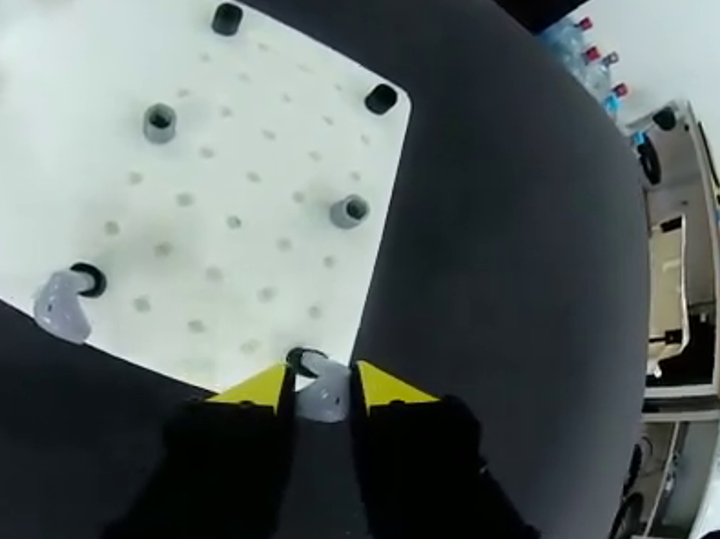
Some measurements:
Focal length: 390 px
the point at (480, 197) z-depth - 21cm
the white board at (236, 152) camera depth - 14cm
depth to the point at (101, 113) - 11cm
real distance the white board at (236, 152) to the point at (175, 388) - 9cm
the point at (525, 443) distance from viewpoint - 21cm
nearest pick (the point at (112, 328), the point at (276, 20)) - The point at (112, 328)
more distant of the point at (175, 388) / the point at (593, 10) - The point at (593, 10)
